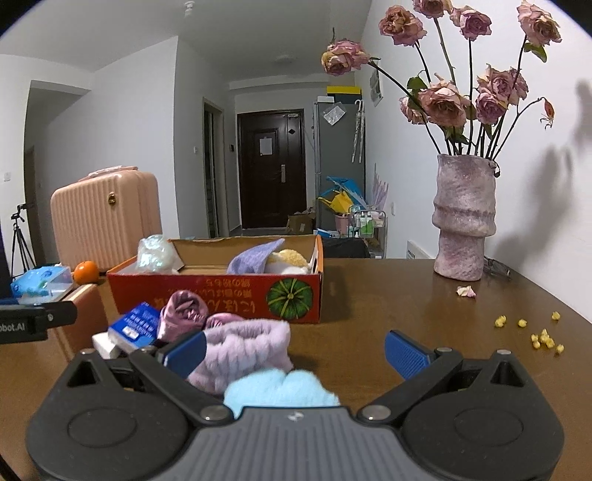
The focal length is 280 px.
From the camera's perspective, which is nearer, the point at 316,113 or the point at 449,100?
the point at 449,100

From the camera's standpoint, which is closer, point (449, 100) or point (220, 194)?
point (449, 100)

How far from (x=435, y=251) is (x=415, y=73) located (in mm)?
910

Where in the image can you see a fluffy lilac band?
(248, 350)

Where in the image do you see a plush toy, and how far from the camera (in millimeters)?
[289, 257], 470 millimeters

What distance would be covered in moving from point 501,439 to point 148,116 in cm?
327.5

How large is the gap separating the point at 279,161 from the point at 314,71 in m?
1.72

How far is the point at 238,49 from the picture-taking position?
8.805 feet

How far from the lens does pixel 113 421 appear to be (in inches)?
1.71

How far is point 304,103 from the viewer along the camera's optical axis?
4141mm

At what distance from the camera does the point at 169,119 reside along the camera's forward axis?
2348 mm

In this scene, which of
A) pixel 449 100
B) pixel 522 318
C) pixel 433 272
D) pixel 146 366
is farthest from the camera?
pixel 433 272

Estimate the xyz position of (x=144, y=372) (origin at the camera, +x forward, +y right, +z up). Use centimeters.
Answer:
(6.9, -4.5, -3.1)

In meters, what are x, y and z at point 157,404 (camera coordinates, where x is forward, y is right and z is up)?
(0.053, -0.033, -0.032)

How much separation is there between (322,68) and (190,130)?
7.657 feet

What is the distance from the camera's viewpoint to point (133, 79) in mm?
2174

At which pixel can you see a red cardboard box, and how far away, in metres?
(218, 292), 0.345 metres

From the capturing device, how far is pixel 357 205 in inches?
89.88

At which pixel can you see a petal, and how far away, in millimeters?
[466, 291], 401 millimeters

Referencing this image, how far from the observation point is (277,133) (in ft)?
14.44

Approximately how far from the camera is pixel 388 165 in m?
1.84
